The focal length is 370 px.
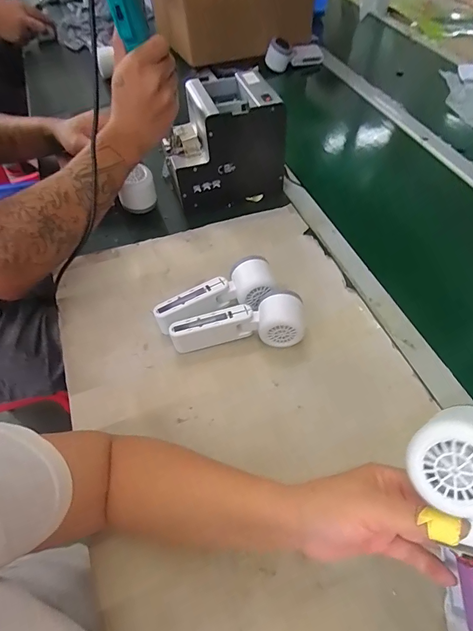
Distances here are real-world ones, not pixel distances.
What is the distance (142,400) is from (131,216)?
13.85 inches

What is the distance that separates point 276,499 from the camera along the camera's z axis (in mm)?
249

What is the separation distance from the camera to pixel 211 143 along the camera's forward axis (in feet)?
1.954

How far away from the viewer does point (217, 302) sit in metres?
0.501

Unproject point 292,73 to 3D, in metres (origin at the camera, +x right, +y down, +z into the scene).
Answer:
(0.154, -0.629, 1.071)

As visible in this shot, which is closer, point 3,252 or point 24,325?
point 3,252

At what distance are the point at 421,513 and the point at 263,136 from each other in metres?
0.568

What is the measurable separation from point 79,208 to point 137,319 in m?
0.154

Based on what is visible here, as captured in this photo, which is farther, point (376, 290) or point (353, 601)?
point (376, 290)

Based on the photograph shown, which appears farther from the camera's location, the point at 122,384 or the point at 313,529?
the point at 122,384

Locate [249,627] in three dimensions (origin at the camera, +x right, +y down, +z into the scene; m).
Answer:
(0.011, 0.269, 0.285)

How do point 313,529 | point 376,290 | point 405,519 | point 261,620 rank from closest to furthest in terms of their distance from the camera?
point 405,519, point 313,529, point 261,620, point 376,290

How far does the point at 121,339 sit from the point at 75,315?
8.3cm

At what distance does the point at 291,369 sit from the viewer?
45.7 cm

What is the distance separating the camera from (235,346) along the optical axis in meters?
0.483

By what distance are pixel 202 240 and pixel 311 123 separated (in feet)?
3.173

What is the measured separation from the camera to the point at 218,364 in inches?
18.38

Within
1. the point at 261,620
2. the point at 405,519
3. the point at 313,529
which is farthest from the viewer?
the point at 261,620

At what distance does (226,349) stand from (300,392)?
0.110 metres

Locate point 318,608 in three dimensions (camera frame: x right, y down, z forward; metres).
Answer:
(0.072, 0.258, 0.290)

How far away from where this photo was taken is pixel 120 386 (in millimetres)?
455

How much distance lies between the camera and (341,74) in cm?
112.3

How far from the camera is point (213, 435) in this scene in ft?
1.330
